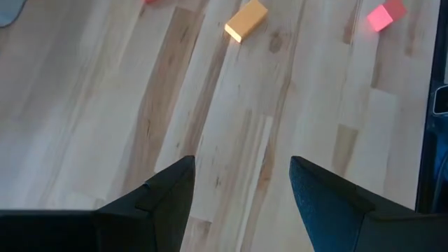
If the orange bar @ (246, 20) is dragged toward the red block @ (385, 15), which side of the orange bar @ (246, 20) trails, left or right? Left
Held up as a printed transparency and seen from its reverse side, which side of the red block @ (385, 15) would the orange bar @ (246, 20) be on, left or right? Right
